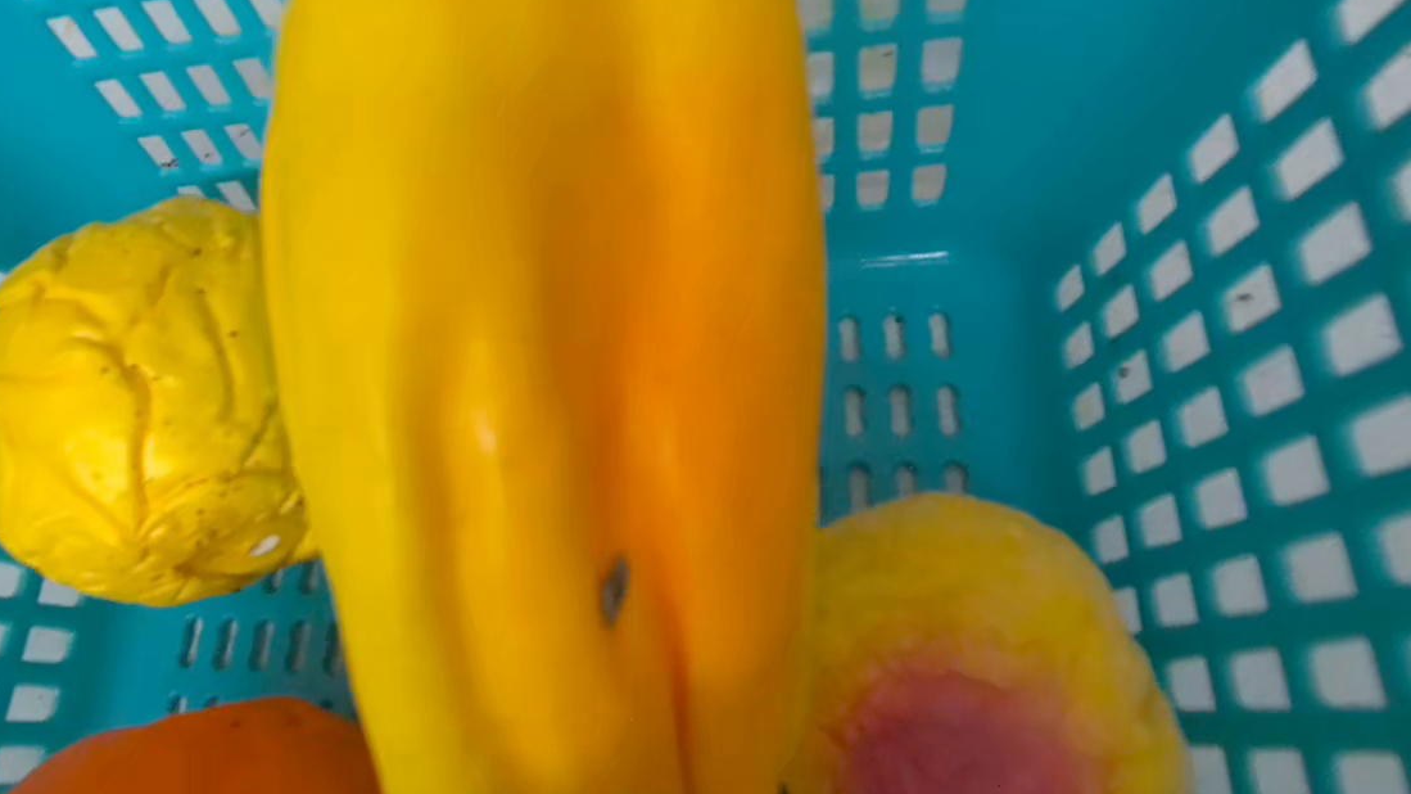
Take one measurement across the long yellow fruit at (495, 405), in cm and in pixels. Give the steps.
Physical size ≈ 4.1 cm
Edge pixels: (287, 422), (821, 379)
Size in pixels = sqrt((821 - 287)^2 + (422 - 379)^2) = 536 px
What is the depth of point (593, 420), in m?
0.062
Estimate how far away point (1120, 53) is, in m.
0.136
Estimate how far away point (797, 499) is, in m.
0.070
